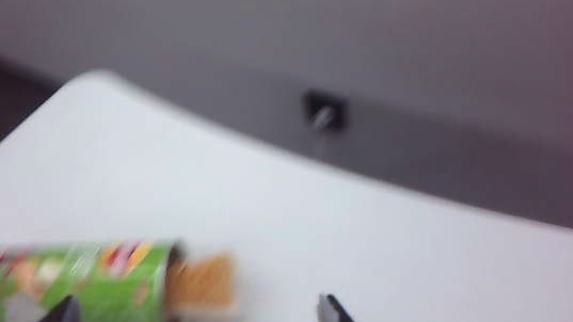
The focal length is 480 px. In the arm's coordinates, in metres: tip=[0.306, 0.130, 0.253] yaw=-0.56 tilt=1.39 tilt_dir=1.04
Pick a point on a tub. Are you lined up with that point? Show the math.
Tub: at (58, 285)
Going straight down, the gripper lands: below the image
Error right in the image ≈ -0.194 m
Error up in the image ≈ 0.150 m
Image right, in the arm's axes = (cos(yaw), sin(yaw)) = (cos(-0.56), sin(-0.56)) = (0.847, -0.531)
Image up, in the arm's axes = (-sin(yaw), cos(yaw)) = (0.531, 0.847)
Move = error right · image right + error up · image up = -0.194 · (0.847, -0.531) + 0.150 · (0.531, 0.847) = (-0.085, 0.230) m
New position = tip + move = (0.306, 0.130) + (-0.085, 0.230) = (0.221, 0.360) m
Distance to move = √((-0.085)² + 0.230²) = 0.245 m
Lined up (within 0.02 m)? 0.245 ≥ 0.02, so no
